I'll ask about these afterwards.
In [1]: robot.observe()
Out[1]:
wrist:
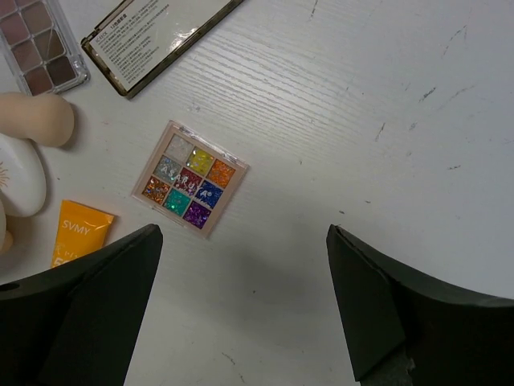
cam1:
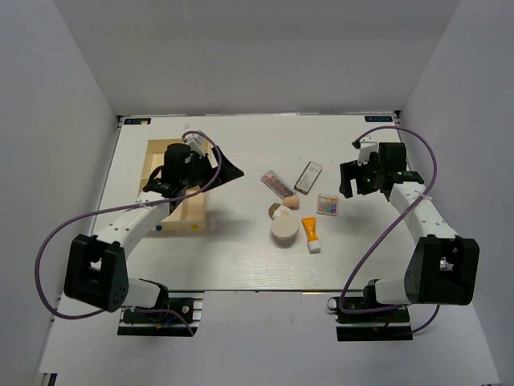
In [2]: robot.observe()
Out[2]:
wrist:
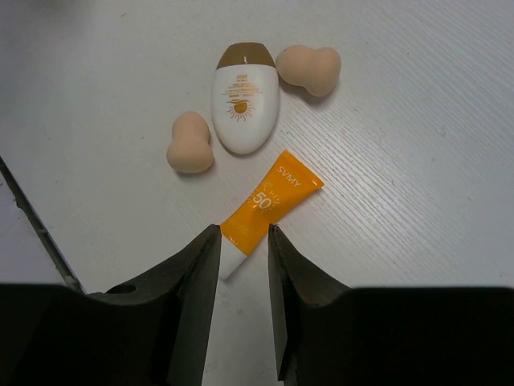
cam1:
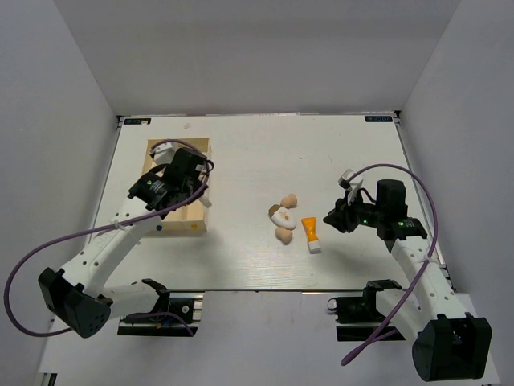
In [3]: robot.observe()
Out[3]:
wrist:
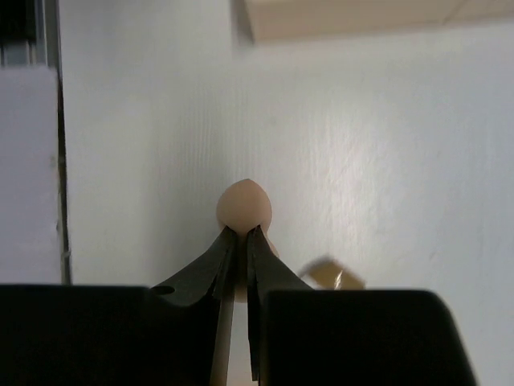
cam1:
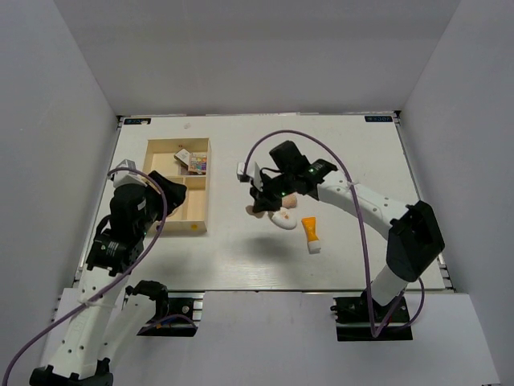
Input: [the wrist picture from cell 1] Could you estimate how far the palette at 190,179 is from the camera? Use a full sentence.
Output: The estimated depth of the palette at 190,179 from the camera is 9.9 inches.
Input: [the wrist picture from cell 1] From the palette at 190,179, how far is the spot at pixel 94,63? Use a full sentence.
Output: The palette at 190,179 and the spot at pixel 94,63 sit about 4.4 inches from each other.
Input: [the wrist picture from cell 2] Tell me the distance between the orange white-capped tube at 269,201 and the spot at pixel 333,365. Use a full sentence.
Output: The spot at pixel 333,365 lies at a distance from the orange white-capped tube at 269,201 of about 8.4 inches.
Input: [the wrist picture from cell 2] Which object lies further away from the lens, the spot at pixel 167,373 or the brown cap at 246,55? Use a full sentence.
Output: Between the spot at pixel 167,373 and the brown cap at 246,55, the greater distance from the camera belongs to the brown cap at 246,55.
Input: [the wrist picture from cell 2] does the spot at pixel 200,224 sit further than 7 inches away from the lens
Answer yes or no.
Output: Yes.
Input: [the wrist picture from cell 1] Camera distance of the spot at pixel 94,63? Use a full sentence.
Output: The range from the camera to the spot at pixel 94,63 is 9.3 inches.
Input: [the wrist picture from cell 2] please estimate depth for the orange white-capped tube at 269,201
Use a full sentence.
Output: As far as I can tell, the orange white-capped tube at 269,201 is 10.0 inches from the camera.
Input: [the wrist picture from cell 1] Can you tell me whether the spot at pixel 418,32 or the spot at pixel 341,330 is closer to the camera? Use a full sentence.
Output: Comparing how far the spot at pixel 418,32 and the spot at pixel 341,330 are from the camera, the nearer is the spot at pixel 418,32.
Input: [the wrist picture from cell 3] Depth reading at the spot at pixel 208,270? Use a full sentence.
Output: Looking through the camera, the spot at pixel 208,270 is about 3.5 inches away.
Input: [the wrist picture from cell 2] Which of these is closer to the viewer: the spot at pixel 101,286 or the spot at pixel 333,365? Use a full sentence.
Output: Of the spot at pixel 101,286 and the spot at pixel 333,365, the one in front from the camera's view is the spot at pixel 333,365.
